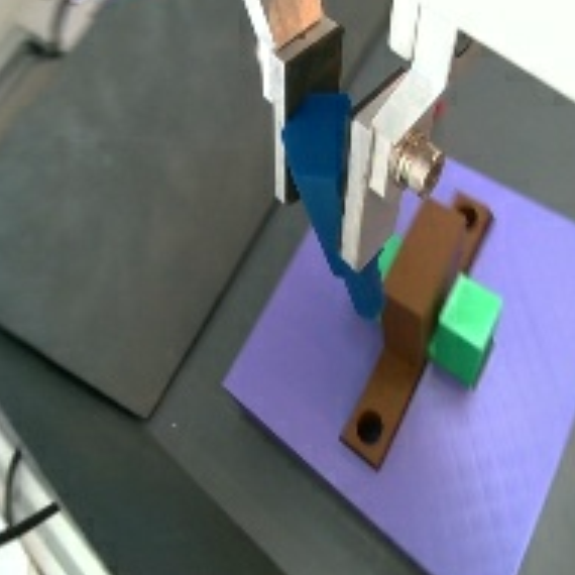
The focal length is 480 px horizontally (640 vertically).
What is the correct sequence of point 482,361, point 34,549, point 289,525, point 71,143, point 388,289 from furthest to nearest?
point 34,549
point 71,143
point 289,525
point 482,361
point 388,289

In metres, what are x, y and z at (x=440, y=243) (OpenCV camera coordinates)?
(0.096, -0.021, 0.295)

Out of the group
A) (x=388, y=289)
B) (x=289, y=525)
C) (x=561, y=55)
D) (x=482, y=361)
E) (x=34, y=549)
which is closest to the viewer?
(x=561, y=55)

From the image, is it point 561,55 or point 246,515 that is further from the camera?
point 246,515

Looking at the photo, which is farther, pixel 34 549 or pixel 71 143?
pixel 34 549

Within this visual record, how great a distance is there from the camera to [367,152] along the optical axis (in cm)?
12.0

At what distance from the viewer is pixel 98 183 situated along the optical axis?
421mm

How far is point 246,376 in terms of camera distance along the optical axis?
14.97 inches

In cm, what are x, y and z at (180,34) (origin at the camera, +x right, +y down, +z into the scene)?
(-10.0, -17.8, 45.0)

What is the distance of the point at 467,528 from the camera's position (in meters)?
0.304

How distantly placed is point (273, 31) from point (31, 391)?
1.038 feet

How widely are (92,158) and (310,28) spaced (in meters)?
0.332

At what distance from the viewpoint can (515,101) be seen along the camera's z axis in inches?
18.87

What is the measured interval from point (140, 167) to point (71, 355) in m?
0.139

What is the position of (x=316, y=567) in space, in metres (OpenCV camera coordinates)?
(0.023, 0.166, 0.368)

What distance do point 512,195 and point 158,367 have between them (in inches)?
13.08

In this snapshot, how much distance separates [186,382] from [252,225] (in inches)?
5.32

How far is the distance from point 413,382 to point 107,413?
263 millimetres

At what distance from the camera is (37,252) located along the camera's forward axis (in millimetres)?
401

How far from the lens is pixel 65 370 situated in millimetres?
431

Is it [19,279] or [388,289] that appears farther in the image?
[19,279]

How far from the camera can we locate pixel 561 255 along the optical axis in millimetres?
356

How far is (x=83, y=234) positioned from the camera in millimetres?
416
